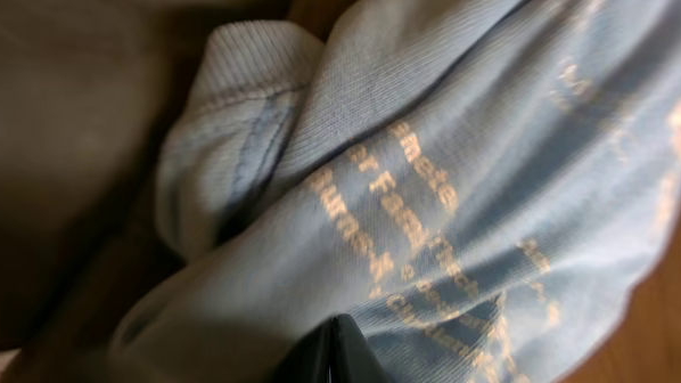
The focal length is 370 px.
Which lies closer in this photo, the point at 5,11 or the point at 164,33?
the point at 5,11

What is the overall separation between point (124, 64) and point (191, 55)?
0.88 inches

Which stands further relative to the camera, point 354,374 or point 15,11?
point 15,11

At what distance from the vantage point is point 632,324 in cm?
54.7

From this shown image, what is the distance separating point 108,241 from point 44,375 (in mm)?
48

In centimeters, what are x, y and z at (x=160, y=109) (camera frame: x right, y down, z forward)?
(-6.3, -2.9, 12.9)

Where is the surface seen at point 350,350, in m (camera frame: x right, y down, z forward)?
(0.002, 0.030, 0.070)

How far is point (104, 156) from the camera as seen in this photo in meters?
0.121

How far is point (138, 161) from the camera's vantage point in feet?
0.418

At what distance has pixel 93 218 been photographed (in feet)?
0.403

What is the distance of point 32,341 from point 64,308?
0.014 meters

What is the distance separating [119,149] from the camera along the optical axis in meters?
0.123

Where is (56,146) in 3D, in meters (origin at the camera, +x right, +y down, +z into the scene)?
(-0.090, -0.014, 0.114)

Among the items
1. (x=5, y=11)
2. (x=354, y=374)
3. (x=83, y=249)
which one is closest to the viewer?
(x=354, y=374)

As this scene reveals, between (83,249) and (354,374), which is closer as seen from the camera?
(354,374)

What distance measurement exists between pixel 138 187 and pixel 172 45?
51 millimetres

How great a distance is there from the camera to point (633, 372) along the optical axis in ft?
2.001

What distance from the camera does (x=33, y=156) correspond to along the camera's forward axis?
0.111 metres

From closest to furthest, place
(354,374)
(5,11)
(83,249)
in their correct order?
(354,374) < (5,11) < (83,249)

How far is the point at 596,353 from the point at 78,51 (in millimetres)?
604

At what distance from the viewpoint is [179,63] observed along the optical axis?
130mm

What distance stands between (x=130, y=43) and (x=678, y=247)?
0.679 meters

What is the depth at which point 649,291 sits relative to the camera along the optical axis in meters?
0.563
